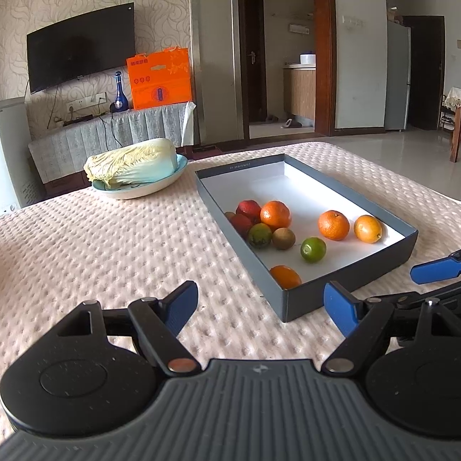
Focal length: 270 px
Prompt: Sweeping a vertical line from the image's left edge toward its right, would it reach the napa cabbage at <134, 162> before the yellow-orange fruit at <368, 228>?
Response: yes

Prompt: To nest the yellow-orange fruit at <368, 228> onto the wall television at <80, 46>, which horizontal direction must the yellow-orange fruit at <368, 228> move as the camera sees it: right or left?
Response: left

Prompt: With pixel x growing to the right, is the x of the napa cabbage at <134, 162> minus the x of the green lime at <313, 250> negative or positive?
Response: negative

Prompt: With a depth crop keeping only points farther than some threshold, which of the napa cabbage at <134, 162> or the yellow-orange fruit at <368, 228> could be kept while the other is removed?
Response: the napa cabbage

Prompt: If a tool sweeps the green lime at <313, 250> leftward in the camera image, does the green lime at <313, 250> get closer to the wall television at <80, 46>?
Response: yes

